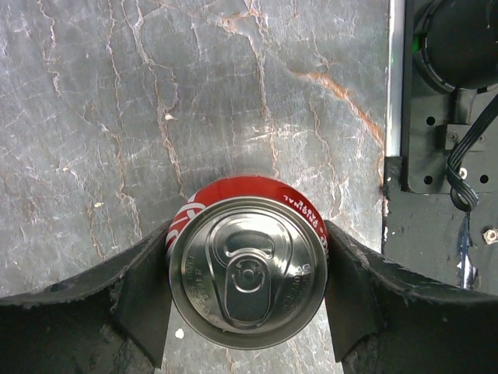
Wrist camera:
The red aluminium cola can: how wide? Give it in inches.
roughly 2 inches

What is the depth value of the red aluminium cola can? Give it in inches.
roughly 4 inches

